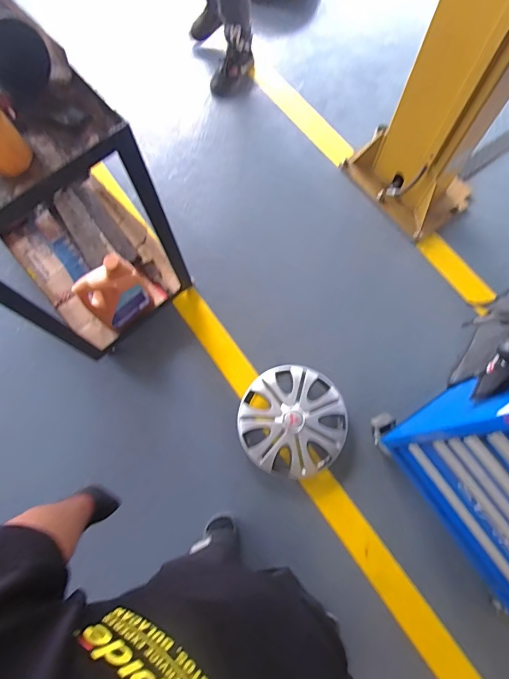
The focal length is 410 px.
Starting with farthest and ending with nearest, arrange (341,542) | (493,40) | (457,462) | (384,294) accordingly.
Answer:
(384,294), (341,542), (493,40), (457,462)

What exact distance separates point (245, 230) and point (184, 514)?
1.170 metres

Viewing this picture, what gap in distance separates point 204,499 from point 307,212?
1232mm

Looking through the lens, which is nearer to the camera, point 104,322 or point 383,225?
point 104,322

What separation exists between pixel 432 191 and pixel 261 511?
1.359 m

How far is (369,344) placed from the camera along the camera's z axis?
1.711m

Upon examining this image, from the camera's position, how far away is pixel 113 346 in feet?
5.149

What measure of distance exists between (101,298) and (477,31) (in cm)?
146.6

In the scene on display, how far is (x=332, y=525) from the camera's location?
140.5 centimetres

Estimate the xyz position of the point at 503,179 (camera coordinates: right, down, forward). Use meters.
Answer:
(1.122, -0.723, 1.831)

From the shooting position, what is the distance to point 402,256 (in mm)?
1712

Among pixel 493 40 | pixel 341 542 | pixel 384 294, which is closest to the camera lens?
pixel 493 40

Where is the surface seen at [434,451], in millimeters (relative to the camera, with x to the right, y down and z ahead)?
(457, 284, 1032)

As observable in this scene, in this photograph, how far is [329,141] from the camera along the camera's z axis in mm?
1964

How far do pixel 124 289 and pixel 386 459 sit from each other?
109.4 cm

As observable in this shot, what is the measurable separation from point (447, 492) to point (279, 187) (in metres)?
1.328

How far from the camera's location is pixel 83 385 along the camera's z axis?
1633mm

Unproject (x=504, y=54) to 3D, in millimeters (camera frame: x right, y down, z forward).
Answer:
(683, -775, 1107)

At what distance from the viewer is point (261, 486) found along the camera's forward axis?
1.409m

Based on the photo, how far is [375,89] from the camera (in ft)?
6.469

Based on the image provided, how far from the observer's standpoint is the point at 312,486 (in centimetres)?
140.9

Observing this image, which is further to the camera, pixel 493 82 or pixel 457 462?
pixel 493 82

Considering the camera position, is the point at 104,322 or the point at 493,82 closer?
the point at 493,82
